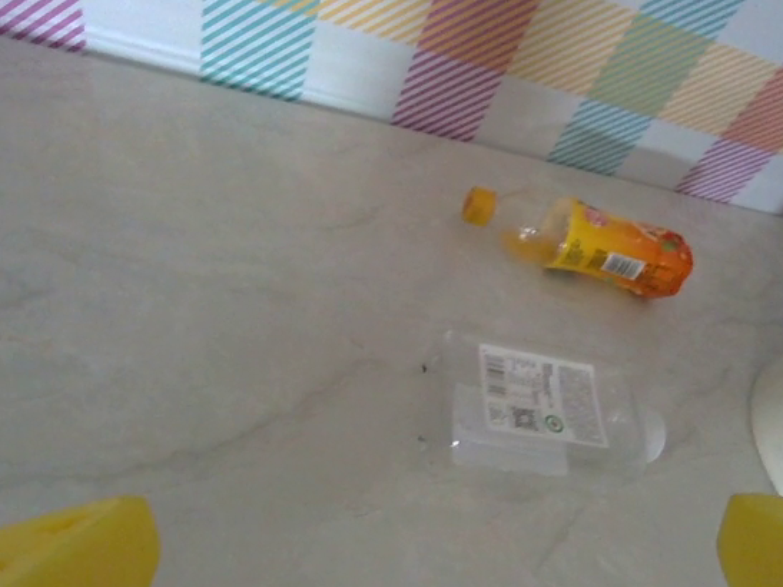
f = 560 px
Could you estimate how far the bottle at pixel <636, 255> is from the fingertips of the gripper, in cm?
42.5 cm.
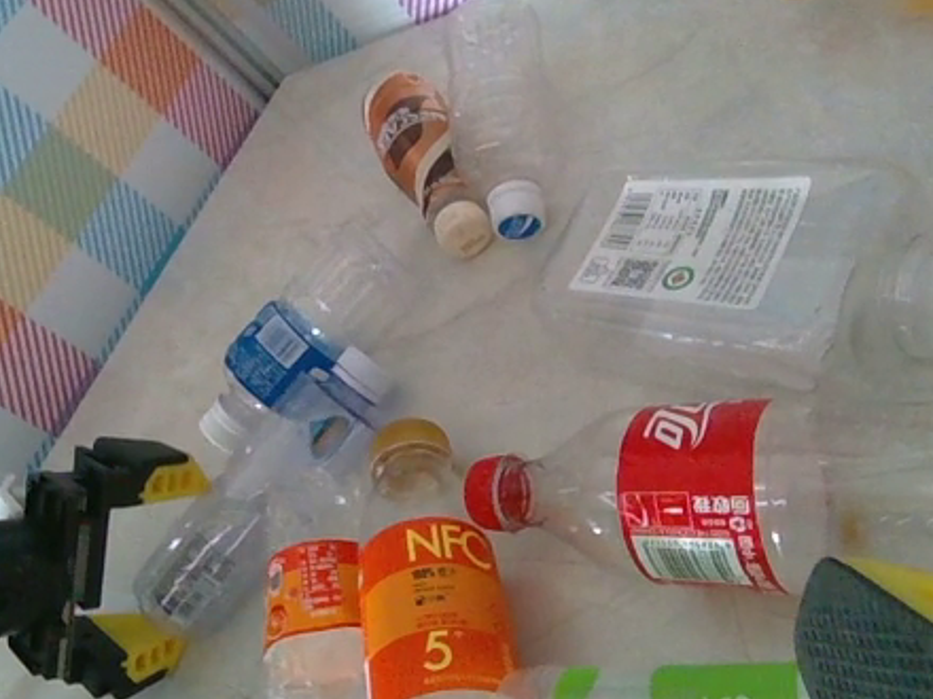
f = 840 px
Could you estimate how far the cap at pixel <516, 202> is from the fingertips of the gripper, in cm?
38.9 cm.
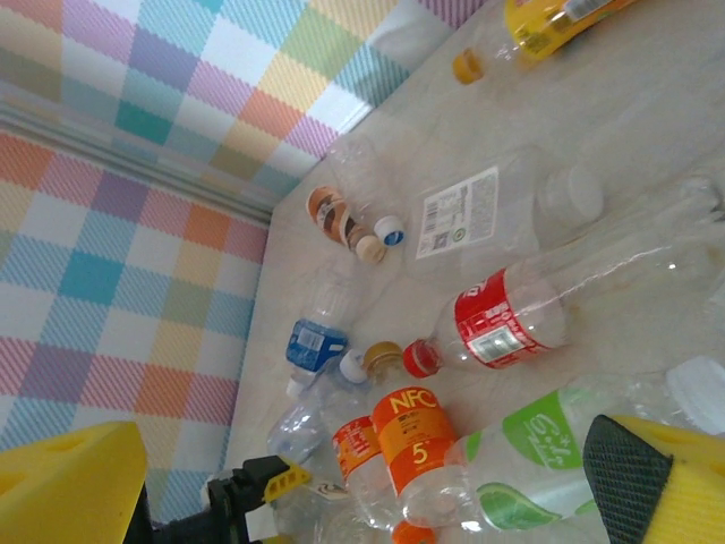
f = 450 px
Could you estimate how far the orange NFC bottle at pixel <414, 430> is from the fingertips of the gripper, in cm?
25.0 cm.
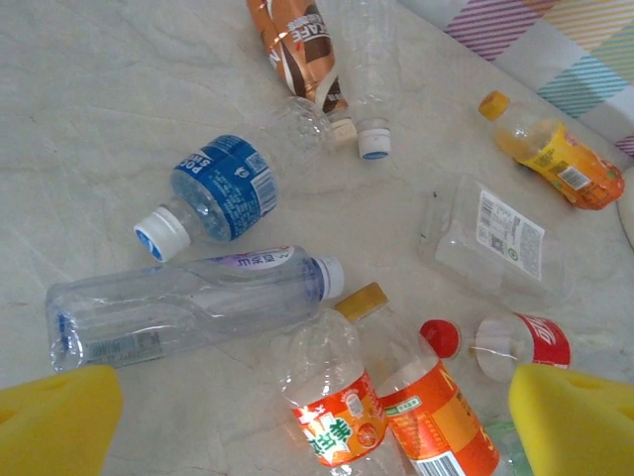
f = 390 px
Could you estimate how far the blue-labelled bottle at pixel <228, 183> is from the fingertips of the gripper, in cm?
17.5 cm.
